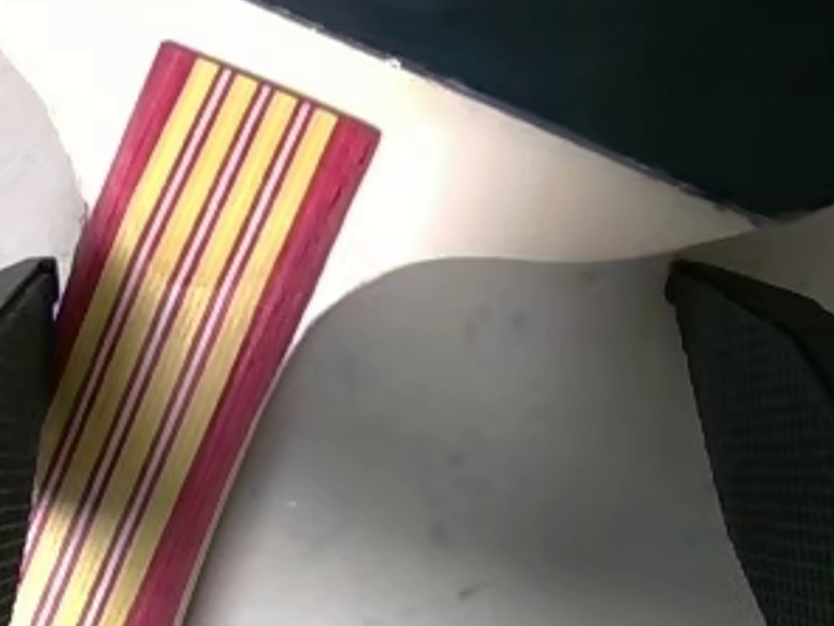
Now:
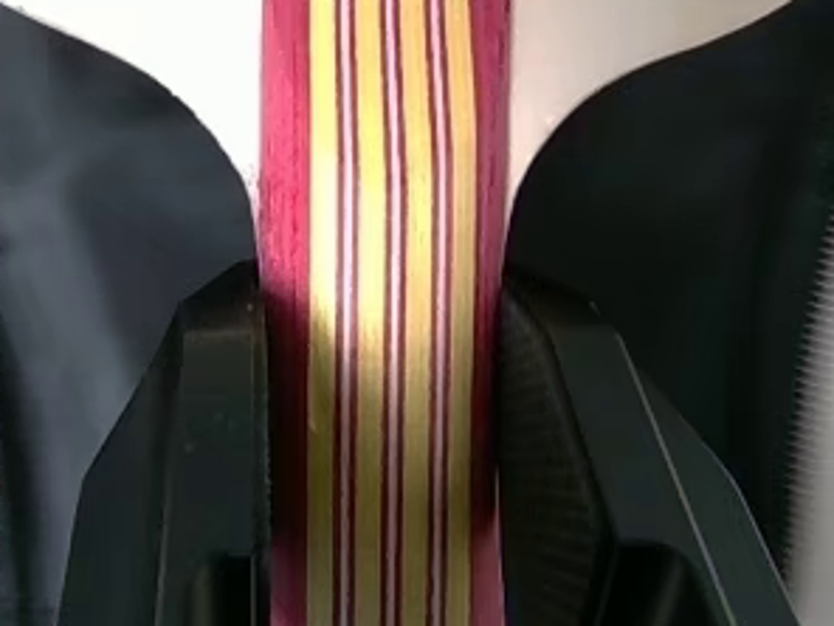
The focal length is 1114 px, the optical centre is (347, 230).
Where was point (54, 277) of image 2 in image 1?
out of view
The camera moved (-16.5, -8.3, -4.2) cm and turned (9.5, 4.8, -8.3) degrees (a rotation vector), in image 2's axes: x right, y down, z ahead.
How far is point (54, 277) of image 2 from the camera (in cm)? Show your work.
Same point in image 1: out of view, so can't triangulate
Depth by eye: about 16.6 cm
